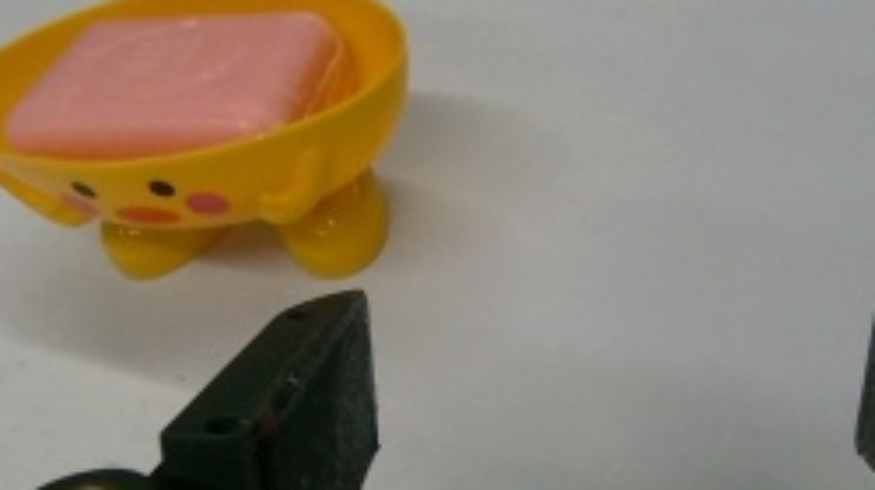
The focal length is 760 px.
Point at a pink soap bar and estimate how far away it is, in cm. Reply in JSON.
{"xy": [162, 85], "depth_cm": 19.0}
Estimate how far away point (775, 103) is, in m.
0.235
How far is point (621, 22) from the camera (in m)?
0.270
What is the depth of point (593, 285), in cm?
20.3
